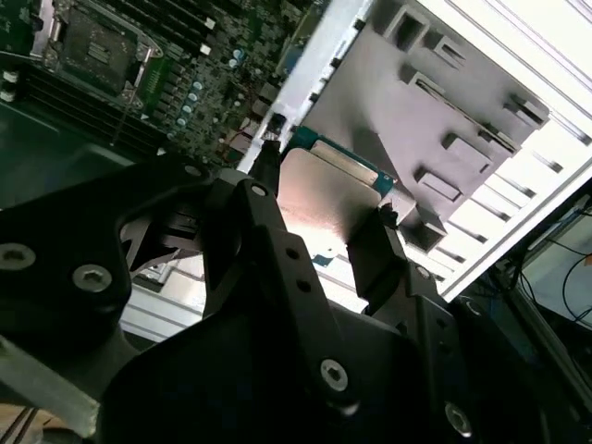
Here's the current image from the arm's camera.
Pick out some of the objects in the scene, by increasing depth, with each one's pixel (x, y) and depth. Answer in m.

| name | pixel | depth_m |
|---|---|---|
| green computer motherboard | [192, 78] | 0.351 |
| black cable | [518, 267] | 1.262 |

